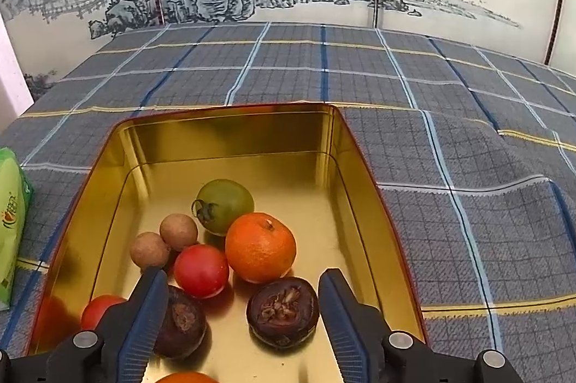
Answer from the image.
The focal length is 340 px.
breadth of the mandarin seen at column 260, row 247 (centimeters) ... 4.1
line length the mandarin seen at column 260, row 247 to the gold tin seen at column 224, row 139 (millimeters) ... 121
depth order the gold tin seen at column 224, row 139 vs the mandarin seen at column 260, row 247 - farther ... gold tin
